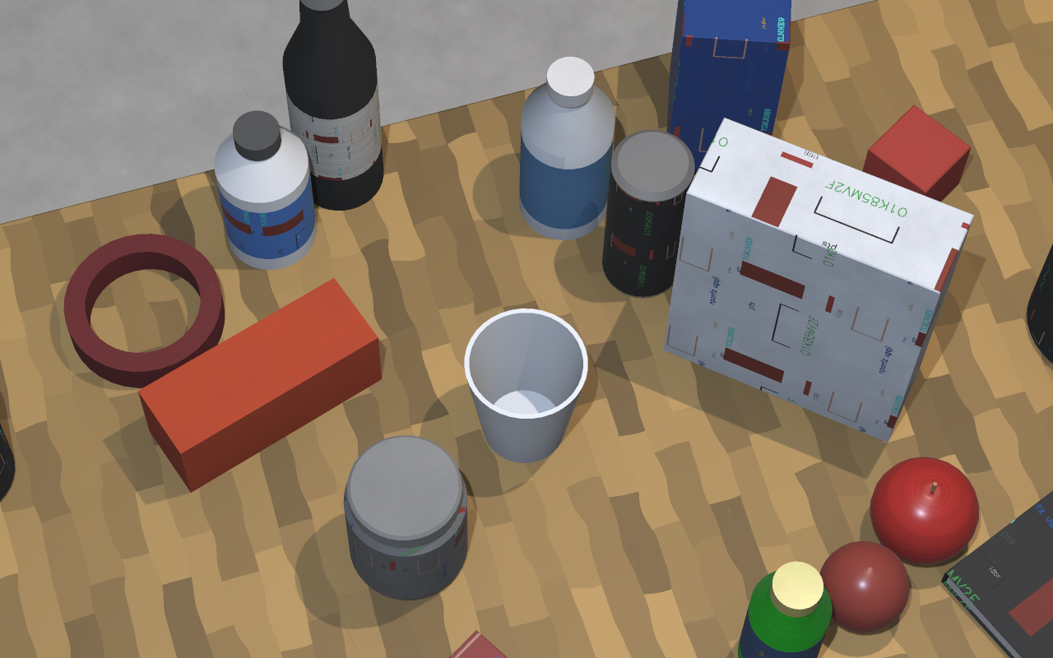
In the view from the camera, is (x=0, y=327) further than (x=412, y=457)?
Yes

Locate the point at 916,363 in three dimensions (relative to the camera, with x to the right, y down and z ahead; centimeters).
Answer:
(24.4, 2.2, 149.6)

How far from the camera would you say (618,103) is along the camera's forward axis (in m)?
1.69

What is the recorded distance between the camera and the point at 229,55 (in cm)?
278.1

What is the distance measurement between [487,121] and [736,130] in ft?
0.95

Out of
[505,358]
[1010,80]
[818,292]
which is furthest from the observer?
[1010,80]

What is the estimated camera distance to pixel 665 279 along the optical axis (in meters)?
1.60

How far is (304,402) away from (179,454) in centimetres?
9.2

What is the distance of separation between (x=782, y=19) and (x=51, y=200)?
4.446 ft

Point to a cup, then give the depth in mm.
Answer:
[525, 381], 1570 mm

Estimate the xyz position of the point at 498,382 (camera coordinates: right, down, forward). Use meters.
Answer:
(-0.018, 0.035, 1.561)

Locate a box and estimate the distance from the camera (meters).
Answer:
(726, 67), 1.545 meters

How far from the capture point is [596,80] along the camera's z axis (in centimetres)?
169.9

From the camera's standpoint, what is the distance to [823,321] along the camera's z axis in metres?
1.47

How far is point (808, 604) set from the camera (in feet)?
4.58

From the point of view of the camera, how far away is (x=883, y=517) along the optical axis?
1.50 metres

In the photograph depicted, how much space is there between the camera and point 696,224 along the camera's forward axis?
144.5 centimetres

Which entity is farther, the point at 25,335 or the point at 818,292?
the point at 25,335

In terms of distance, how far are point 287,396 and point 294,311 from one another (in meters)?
0.06
